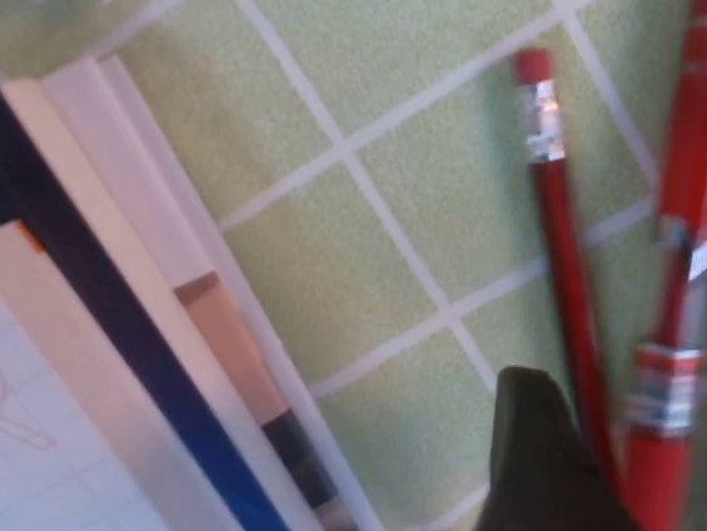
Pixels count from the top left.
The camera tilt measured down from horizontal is 73°.
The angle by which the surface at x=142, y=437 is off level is 72°.
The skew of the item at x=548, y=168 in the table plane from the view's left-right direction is 76°.
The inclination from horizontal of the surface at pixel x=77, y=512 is 1°.
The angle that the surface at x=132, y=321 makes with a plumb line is 68°.
